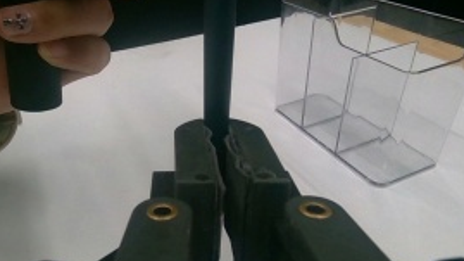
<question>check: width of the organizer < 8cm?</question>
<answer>Nope</answer>
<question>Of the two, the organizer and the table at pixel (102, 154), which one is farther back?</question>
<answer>The table</answer>
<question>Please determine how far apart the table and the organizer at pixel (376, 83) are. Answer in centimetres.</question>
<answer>20.9cm</answer>
